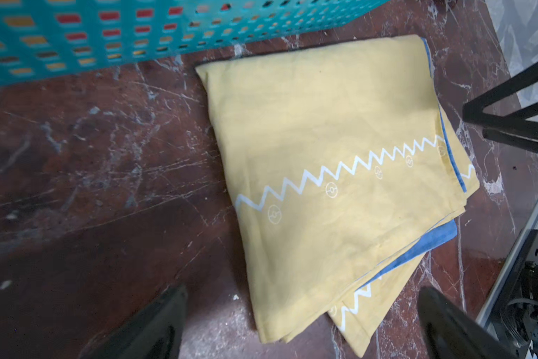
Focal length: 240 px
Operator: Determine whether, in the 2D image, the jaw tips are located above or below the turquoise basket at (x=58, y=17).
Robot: Below
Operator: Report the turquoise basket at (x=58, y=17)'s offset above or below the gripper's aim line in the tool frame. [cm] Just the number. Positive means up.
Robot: 9.3
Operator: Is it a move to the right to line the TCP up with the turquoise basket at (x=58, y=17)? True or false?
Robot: False
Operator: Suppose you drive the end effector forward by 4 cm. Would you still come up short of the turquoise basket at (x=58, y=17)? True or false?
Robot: False
